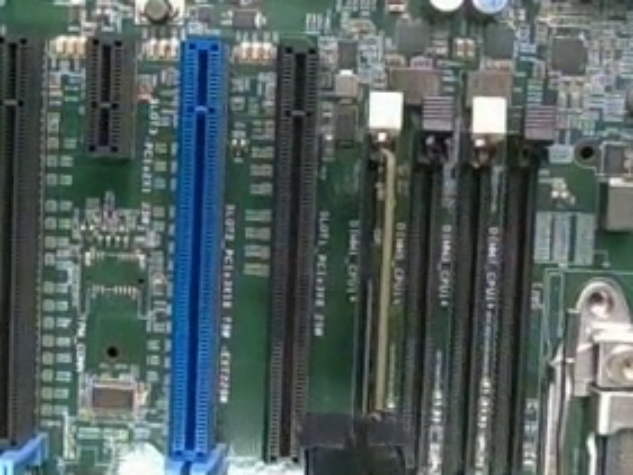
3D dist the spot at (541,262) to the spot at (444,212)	1.0 in.
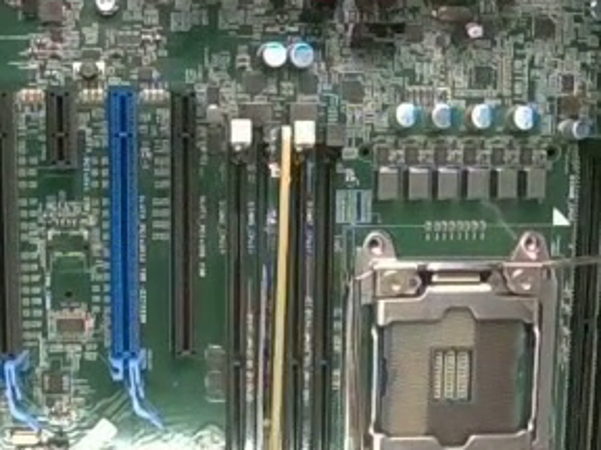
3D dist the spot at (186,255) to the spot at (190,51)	2.8 in.
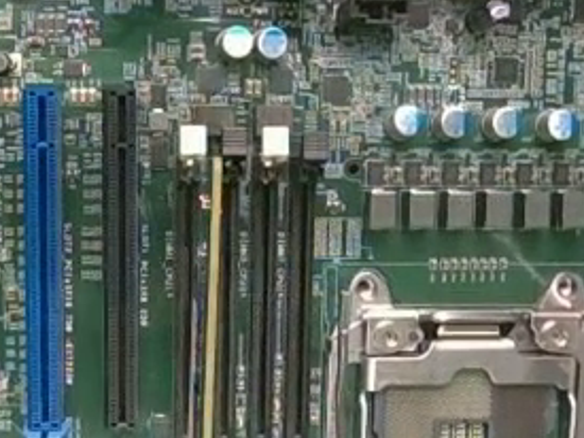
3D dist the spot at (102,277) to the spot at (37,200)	1.1 in.
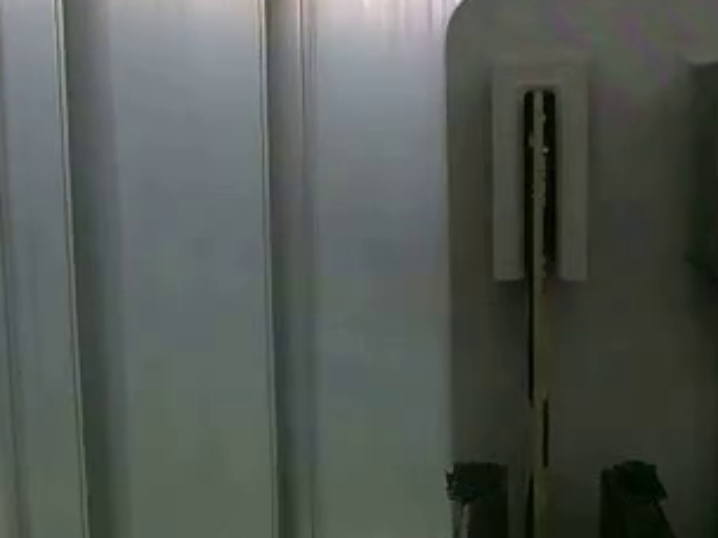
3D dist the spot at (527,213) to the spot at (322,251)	1.9 in.
